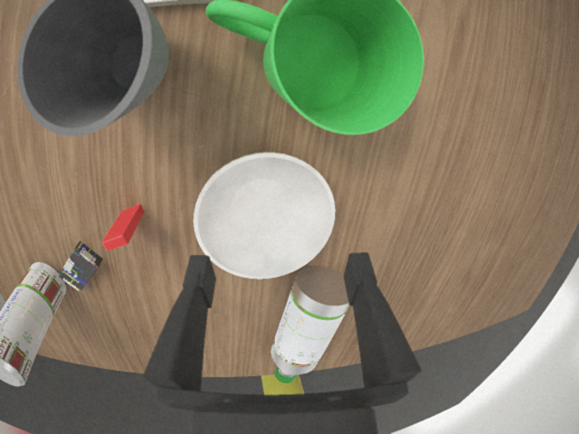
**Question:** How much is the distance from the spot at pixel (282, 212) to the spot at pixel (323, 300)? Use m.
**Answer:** 0.088

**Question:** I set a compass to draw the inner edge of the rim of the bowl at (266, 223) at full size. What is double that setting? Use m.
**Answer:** 0.109

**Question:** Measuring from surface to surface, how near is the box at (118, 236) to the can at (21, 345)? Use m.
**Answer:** 0.121

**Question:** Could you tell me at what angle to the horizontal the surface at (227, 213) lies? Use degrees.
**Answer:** 24

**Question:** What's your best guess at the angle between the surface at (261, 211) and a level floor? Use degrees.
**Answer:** 0

